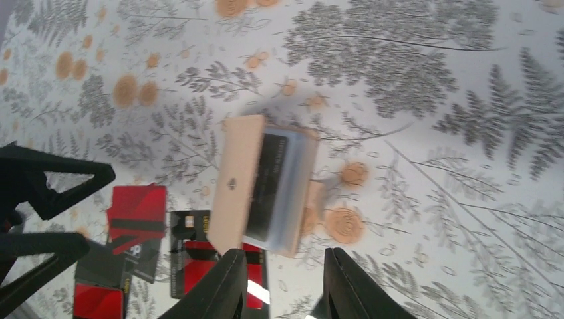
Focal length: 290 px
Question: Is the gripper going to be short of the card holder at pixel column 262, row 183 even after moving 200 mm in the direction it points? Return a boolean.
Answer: False

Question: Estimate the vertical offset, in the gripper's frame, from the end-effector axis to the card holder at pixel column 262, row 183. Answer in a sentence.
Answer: The up/down offset of the card holder at pixel column 262, row 183 from the tool axis, in the gripper frame, is 43 mm down.

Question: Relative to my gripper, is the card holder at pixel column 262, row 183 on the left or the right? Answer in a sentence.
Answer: With respect to the fingers, the card holder at pixel column 262, row 183 is located on the left.

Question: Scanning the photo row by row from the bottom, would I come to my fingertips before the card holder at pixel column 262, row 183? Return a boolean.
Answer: True.

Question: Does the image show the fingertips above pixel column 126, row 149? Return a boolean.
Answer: False.

